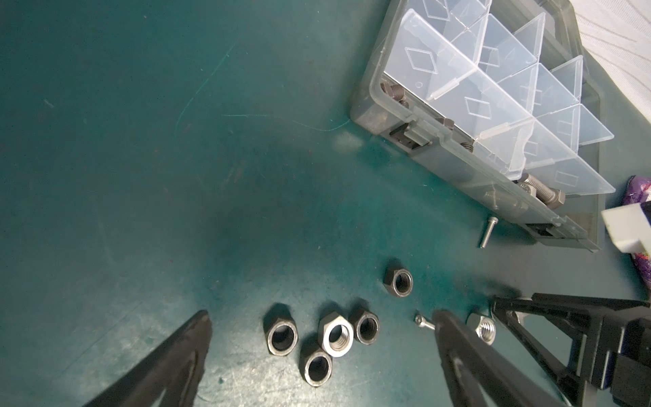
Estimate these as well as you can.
Operator: With the gripper opened to 0.49 inches, will the silver nut at (335,328) fit between the fingers?
Robot: no
Operator: How far from the camera would you say the silver bolt at (491,219) is? Roughly is fine.
Robot: 10 inches
Operator: camera to the silver nut at (335,328) distance pls
Roughly is fine.
Robot: 7 inches
